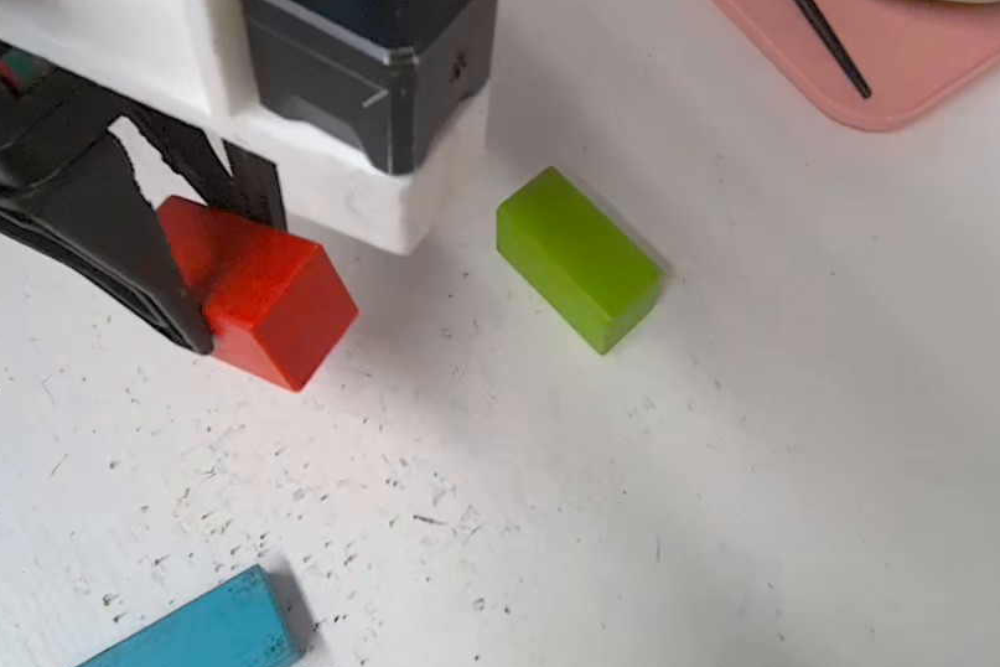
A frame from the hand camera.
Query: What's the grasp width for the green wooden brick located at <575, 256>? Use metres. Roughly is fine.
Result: 0.04 metres
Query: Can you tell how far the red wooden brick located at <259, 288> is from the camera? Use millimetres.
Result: 217 millimetres
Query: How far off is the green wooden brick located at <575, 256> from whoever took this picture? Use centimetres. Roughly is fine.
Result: 31 centimetres
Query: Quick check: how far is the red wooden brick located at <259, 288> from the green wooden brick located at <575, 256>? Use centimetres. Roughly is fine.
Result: 12 centimetres
